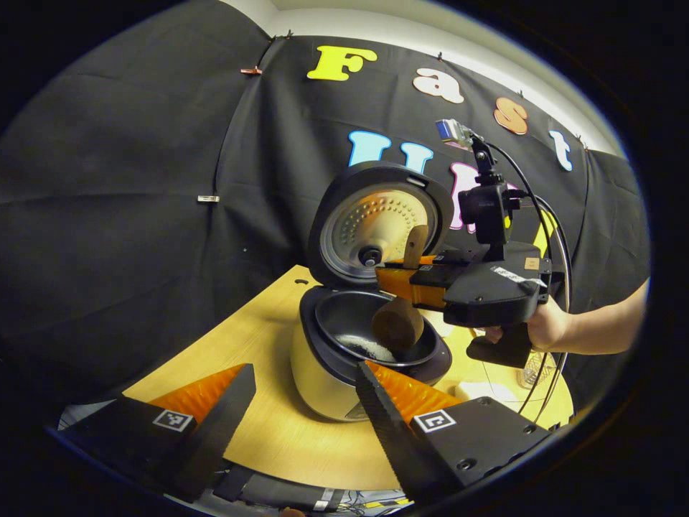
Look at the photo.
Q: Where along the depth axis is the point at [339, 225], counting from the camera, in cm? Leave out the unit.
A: 36.0
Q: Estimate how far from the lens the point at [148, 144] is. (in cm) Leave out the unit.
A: 41.5
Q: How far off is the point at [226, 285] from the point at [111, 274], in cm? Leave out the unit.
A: 53.9
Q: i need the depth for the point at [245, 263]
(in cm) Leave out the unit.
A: 94.7
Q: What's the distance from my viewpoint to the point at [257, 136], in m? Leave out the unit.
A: 0.793
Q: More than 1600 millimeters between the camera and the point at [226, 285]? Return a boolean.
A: False
